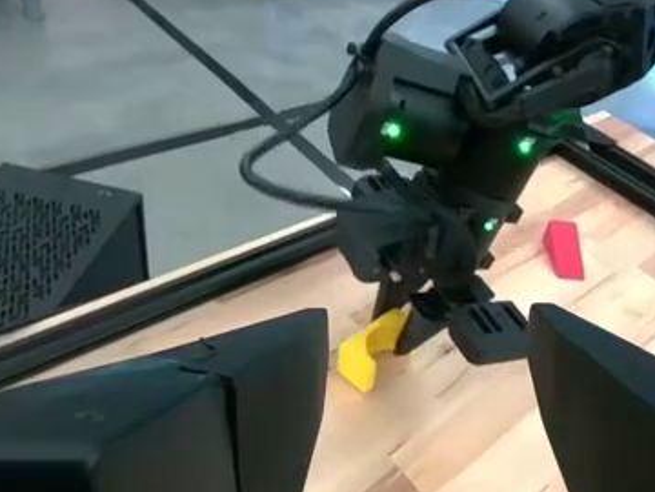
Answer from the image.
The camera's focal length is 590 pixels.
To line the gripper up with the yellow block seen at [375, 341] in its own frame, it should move 0.8 centimetres to the left and 18.0 centimetres down.
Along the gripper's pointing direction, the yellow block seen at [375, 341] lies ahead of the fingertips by 30.1 centimetres.
